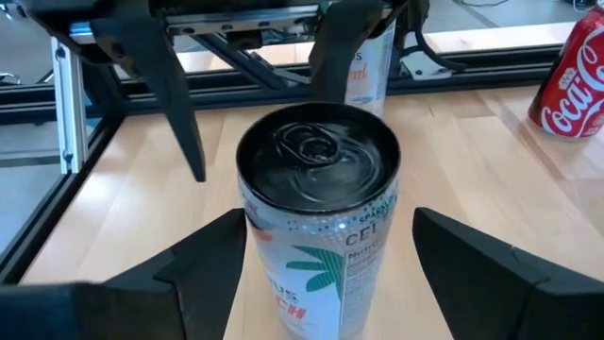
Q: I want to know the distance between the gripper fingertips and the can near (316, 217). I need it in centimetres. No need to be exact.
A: Around 2 cm.
